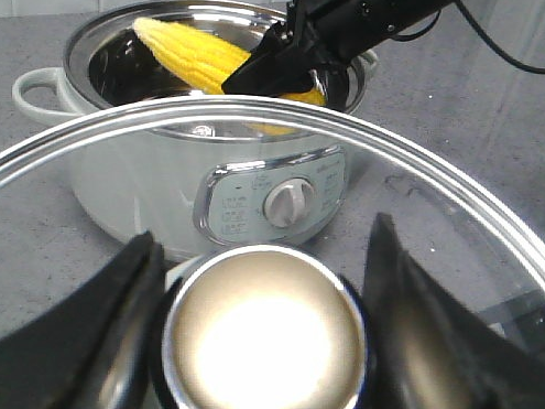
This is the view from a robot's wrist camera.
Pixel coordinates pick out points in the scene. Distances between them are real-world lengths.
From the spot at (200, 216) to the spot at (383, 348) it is 28.1 centimeters.
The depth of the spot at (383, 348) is 10.1 centimeters.
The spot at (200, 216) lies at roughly 37.2 centimeters from the camera.
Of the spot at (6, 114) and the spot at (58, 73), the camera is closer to the spot at (58, 73).
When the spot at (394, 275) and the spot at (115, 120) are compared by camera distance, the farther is the spot at (115, 120).
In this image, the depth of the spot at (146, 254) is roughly 10.6 centimeters.
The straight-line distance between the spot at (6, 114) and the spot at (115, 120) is 44.8 centimeters.
